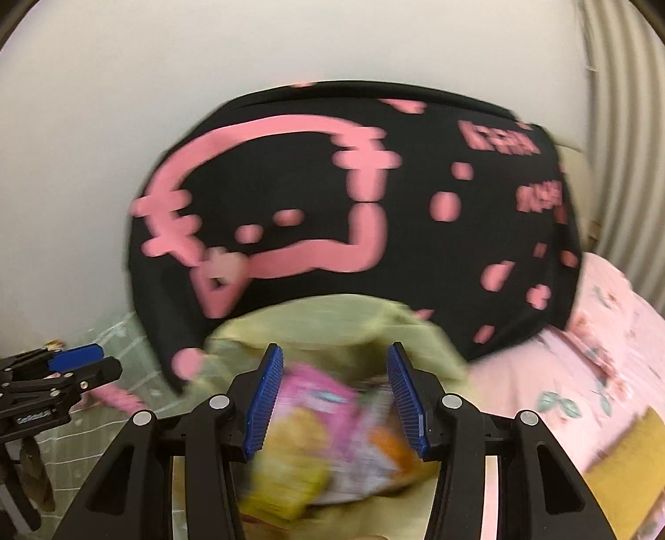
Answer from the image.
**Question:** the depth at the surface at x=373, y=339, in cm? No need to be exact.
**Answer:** Roughly 19 centimetres from the viewpoint.

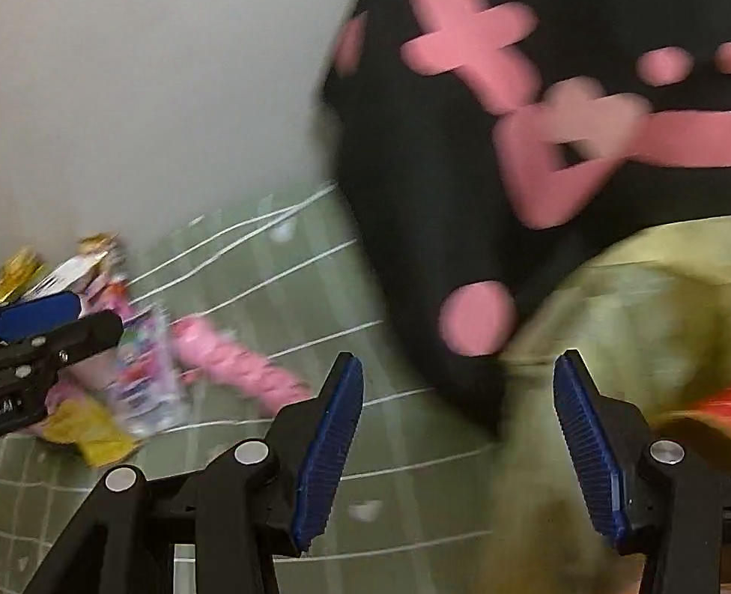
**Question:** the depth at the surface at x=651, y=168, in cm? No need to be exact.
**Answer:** Roughly 20 centimetres from the viewpoint.

